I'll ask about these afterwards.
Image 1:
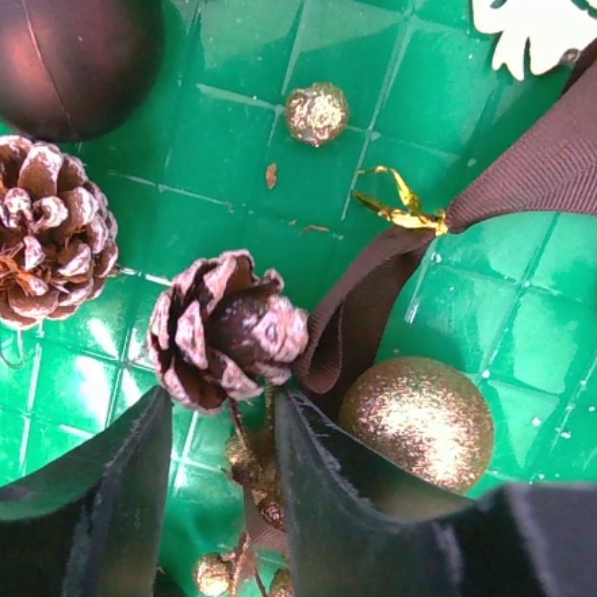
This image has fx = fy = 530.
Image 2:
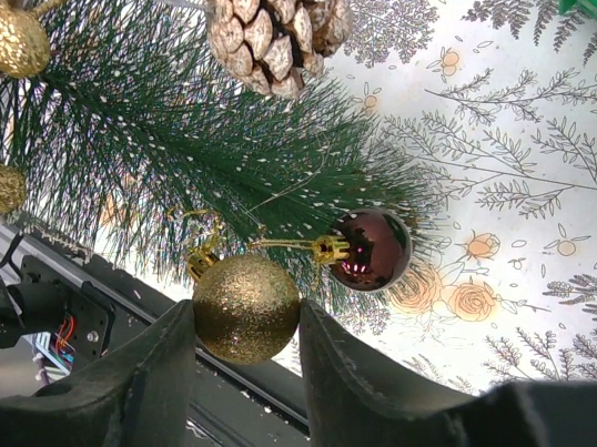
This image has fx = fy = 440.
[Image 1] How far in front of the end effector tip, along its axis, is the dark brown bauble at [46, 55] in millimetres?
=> 25 millimetres.
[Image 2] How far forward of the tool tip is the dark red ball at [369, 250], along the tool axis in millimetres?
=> 30 millimetres.
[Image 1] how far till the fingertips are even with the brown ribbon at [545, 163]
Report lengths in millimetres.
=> 24 millimetres.
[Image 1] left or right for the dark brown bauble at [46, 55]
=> Left.
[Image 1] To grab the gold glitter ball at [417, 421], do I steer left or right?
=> Right.
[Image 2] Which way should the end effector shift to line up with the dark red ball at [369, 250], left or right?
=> Right.
